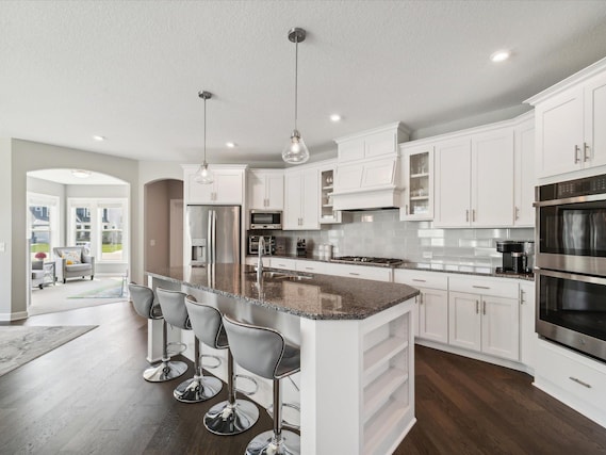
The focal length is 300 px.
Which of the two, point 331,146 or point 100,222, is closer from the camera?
point 331,146

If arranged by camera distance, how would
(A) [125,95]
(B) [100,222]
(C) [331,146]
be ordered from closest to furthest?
(A) [125,95], (C) [331,146], (B) [100,222]

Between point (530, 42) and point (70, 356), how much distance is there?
495 cm

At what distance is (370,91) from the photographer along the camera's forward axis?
2926mm

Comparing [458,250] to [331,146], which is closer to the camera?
[458,250]

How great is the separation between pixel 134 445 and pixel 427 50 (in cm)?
334

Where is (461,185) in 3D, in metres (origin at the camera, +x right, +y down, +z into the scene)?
(1.78, -0.47, 3.44)

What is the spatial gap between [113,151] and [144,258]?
2.02 m

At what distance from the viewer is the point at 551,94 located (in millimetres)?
2452

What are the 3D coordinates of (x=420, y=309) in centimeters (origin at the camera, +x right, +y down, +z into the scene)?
(132, 93, 344)

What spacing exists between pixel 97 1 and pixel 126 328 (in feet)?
12.1

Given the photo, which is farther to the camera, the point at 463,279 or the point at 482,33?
the point at 463,279

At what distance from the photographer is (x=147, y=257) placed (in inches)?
231

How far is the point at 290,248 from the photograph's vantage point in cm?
560

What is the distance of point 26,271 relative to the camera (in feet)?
14.3

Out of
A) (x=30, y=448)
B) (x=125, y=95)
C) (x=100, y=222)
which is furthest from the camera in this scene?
(x=100, y=222)

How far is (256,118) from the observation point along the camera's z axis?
358 centimetres

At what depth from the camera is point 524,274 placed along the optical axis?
114 inches

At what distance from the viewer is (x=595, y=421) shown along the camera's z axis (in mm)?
2149

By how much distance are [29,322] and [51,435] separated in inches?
127

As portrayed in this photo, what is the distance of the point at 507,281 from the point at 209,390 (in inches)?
112

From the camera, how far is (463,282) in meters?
3.13

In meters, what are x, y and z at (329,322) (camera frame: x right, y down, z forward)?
(0.13, 0.47, 1.48)
